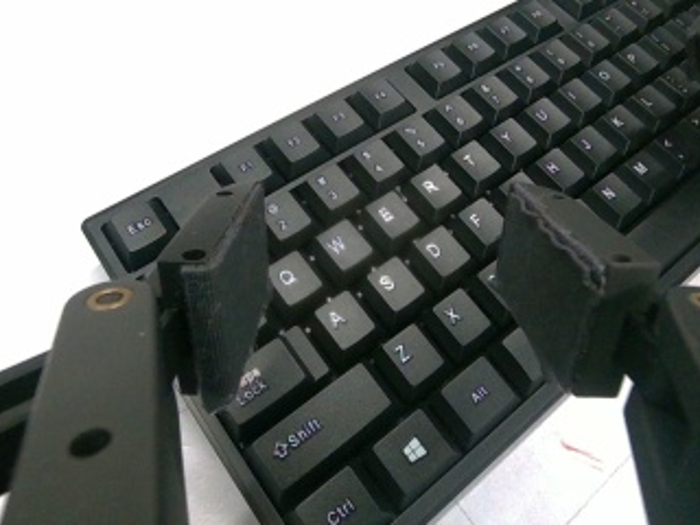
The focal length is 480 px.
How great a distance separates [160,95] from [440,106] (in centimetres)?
11.0

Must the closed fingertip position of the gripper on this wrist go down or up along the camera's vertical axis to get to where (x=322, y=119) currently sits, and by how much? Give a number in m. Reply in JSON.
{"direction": "up", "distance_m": 0.045}

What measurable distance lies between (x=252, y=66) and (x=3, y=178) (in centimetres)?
10.3

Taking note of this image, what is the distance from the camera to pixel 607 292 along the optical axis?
75 millimetres

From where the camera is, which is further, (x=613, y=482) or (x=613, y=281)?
(x=613, y=482)

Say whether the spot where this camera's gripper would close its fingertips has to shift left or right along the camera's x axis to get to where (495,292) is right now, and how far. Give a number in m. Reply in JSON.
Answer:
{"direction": "right", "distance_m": 0.039}

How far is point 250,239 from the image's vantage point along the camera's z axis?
9.6 centimetres

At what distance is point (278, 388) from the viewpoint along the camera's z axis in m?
0.13

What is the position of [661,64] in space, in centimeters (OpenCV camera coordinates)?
(13.0, -8.2, 19.5)

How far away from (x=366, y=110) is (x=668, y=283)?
11.8 cm

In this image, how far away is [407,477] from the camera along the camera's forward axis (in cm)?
12.0

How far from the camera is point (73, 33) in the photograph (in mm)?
200

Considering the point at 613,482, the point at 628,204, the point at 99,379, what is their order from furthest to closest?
the point at 628,204 > the point at 613,482 > the point at 99,379

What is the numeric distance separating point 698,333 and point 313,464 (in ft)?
0.29

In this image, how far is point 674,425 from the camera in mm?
65

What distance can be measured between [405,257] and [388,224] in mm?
12

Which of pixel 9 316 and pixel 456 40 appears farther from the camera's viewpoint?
pixel 456 40

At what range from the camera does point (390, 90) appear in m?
0.17

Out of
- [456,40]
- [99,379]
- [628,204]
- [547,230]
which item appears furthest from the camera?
[456,40]

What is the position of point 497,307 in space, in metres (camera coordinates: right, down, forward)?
(0.044, 0.013, 0.143)

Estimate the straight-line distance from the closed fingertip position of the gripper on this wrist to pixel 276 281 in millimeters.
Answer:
41

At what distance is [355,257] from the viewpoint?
0.14 metres

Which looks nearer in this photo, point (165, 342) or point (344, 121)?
point (165, 342)

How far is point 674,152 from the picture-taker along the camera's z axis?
0.570ft

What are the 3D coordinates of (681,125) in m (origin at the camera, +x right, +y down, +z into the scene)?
(0.127, -0.052, 0.180)

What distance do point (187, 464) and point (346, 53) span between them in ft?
0.57

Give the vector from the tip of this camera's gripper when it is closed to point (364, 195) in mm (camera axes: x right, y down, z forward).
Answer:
(-1, -17, 49)
